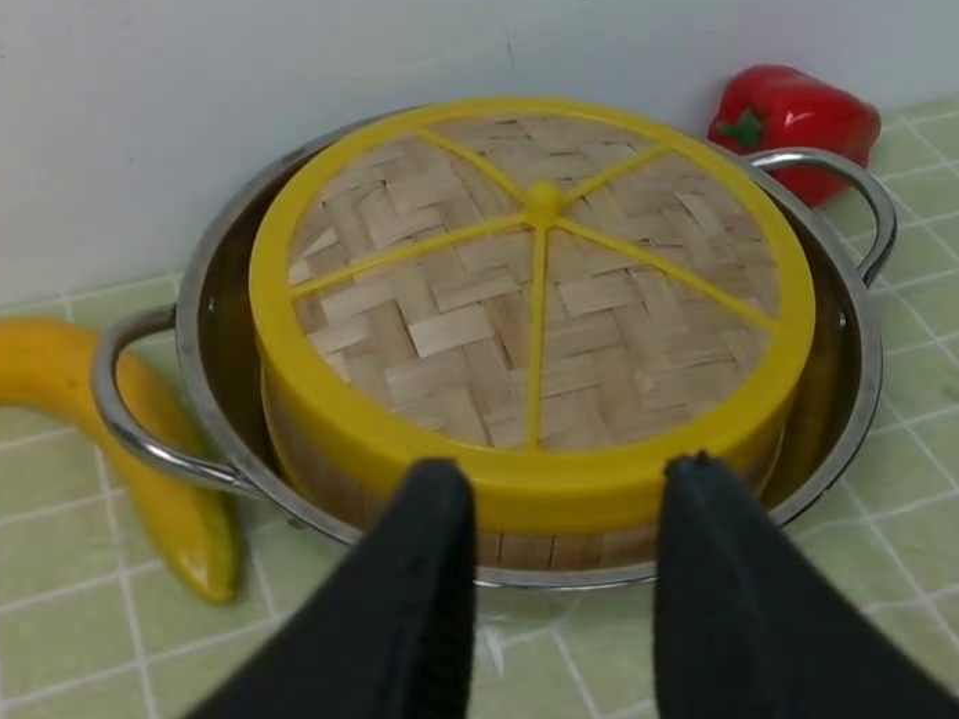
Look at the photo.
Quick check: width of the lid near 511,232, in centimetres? 21.0 cm.
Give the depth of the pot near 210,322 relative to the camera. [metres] 0.478 m.
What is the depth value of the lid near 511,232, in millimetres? 468 mm.
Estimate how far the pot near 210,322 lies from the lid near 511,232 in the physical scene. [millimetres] 121 mm.
